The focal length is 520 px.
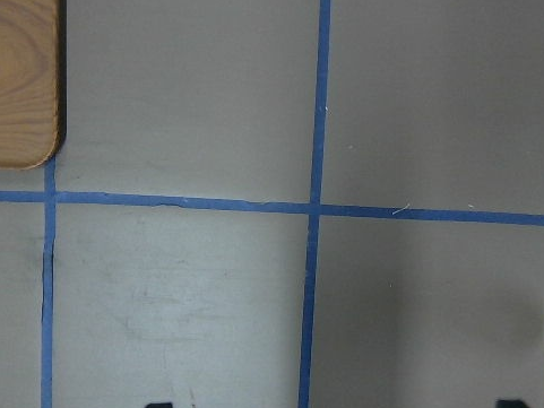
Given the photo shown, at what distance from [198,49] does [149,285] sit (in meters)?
0.22

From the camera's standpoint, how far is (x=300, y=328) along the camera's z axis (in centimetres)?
48.7

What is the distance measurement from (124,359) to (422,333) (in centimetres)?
28.1

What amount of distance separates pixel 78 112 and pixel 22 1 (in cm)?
10.7

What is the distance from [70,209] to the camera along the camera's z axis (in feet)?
1.59

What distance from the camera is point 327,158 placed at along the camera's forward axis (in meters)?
0.48

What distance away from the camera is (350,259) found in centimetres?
48.3

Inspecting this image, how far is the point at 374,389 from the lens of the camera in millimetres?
488

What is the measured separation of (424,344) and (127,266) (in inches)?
11.33

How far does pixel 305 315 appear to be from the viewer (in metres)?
0.49

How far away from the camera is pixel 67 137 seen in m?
0.48

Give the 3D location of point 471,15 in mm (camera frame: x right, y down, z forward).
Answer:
(180, -170, 471)

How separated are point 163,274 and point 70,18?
0.24 meters

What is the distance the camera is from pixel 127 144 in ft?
1.58

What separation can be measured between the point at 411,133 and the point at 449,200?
0.234 ft

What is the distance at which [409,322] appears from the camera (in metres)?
0.48

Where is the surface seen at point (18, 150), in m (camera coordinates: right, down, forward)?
(-0.228, -0.048, 0.481)

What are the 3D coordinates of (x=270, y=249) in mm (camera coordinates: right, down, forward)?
(-1, 42, 484)
